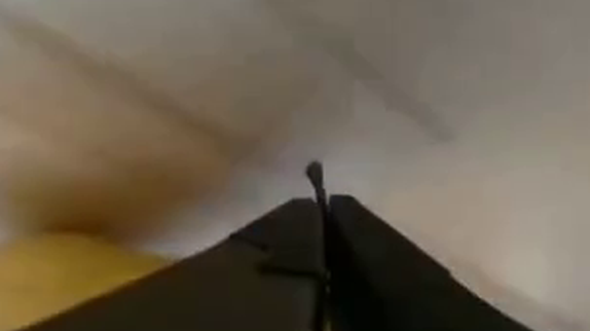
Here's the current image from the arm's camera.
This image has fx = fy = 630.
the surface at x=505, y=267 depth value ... 16.1 cm
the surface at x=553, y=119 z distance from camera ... 10.2 cm
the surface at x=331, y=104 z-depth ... 9.5 cm
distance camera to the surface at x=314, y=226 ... 8.6 cm
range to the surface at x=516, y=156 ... 11.2 cm
